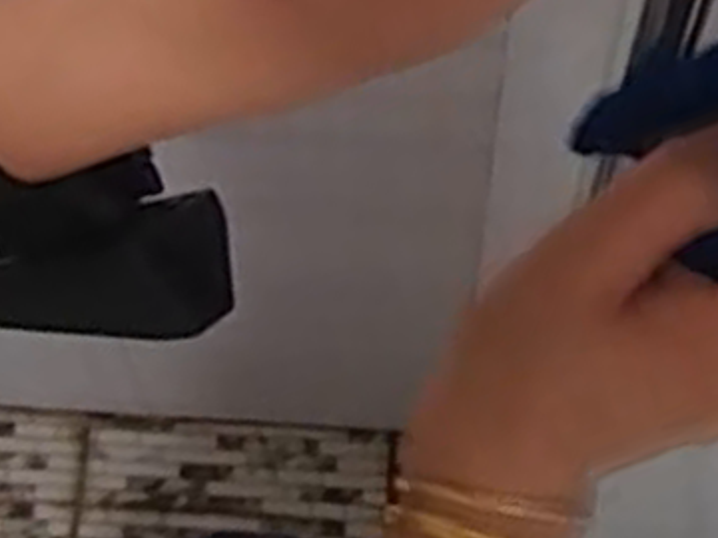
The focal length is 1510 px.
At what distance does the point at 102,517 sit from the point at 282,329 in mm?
250

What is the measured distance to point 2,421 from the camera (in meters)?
1.505

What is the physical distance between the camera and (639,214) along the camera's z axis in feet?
0.975

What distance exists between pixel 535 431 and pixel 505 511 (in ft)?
0.084

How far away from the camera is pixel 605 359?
301 millimetres

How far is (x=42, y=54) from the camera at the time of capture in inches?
11.94

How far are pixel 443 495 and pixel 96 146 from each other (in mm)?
107

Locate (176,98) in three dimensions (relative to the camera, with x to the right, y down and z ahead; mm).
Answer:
(-36, -33, 296)

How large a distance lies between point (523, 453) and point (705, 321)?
57 mm

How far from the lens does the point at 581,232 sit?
30.3 cm

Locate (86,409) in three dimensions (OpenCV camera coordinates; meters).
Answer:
(-0.271, 0.140, 1.514)

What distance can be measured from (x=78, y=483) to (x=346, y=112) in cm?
69.5

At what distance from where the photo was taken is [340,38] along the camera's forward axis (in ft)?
0.903

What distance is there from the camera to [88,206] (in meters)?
0.355

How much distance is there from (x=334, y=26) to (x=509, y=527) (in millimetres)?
125

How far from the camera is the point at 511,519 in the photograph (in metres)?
0.335

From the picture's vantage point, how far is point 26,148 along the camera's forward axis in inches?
12.59

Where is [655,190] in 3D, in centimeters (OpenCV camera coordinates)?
(5.8, -1.6, 29.6)
